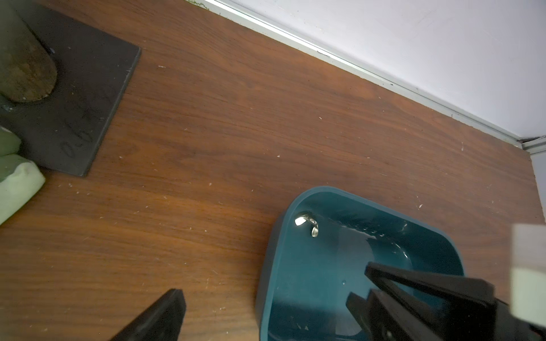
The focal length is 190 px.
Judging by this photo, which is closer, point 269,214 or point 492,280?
point 269,214

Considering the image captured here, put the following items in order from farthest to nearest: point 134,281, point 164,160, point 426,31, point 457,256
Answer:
point 426,31 > point 457,256 > point 164,160 > point 134,281

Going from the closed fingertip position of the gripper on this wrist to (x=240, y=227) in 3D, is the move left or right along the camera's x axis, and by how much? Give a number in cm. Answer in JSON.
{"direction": "left", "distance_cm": 3.7}

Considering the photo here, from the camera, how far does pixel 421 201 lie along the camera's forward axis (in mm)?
335

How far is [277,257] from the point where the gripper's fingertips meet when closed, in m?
0.06

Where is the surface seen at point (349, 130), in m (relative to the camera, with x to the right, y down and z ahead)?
(0.124, -0.083, 0.309)

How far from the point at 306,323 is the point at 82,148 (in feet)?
0.93

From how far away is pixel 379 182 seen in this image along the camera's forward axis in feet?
1.01

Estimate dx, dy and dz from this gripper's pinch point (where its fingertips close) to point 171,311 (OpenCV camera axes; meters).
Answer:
(-0.044, 0.001, -0.013)

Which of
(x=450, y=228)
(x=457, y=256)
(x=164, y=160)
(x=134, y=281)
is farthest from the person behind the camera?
(x=450, y=228)

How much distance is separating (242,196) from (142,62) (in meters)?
0.18

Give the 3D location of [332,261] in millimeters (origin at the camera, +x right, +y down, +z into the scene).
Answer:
(75, 91, 244)

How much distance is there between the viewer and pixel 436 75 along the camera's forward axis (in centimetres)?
36.8

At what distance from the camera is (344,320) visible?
0.23 m

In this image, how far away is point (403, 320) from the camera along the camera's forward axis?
0.07 m

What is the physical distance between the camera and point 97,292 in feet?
0.54

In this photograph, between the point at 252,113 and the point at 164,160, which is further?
the point at 252,113

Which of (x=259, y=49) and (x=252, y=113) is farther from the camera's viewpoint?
(x=259, y=49)

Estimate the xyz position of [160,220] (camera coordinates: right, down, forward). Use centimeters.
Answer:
(-11.4, 3.4, 19.3)

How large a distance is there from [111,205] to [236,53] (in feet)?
0.75

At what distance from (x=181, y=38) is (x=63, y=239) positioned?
0.780 feet

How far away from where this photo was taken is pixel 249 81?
26.2 cm

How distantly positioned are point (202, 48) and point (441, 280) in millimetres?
335

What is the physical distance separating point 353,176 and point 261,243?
0.17 m

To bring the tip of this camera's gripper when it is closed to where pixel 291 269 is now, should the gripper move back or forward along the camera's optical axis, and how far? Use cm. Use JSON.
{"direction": "forward", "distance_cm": 12.9}

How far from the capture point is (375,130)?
13.01 inches

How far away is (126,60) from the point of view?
0.21 m
